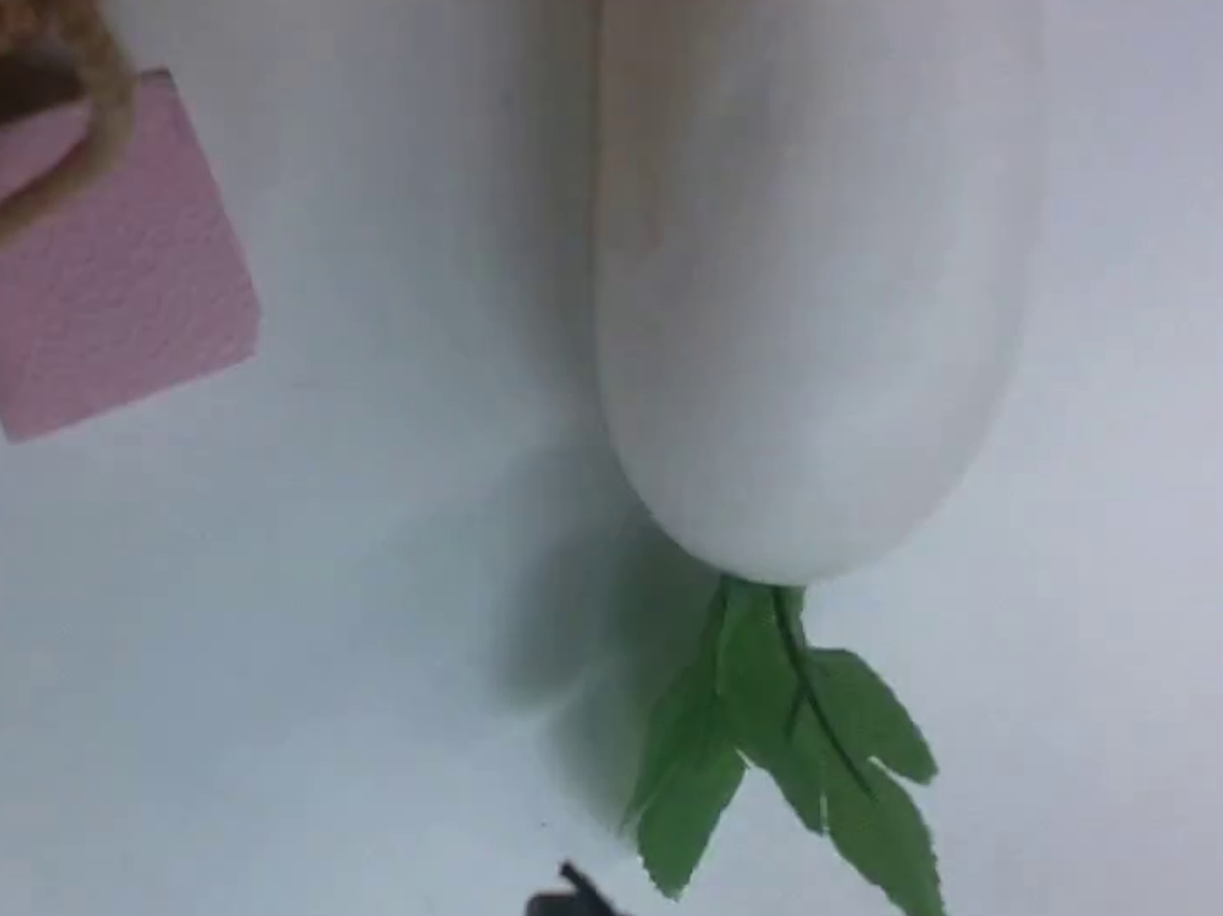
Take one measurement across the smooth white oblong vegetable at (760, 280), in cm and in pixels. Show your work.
Actual span ≈ 5.2 cm
Edges: (598, 280), (1024, 280)
Span in the image = 1024 - 598 = 426 px
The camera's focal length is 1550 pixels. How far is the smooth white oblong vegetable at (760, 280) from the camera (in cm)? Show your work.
Distance from the camera = focal length × actual span / span in the image = 1550 × 5.2 / 426 = 18.9 cm
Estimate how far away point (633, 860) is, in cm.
26.2
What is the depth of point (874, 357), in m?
0.19
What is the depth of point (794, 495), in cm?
19.3
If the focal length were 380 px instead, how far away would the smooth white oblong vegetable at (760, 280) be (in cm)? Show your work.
Distance from the camera = focal length × actual span / span in the image = 380 × 5.2 / 426 = 4.6 cm
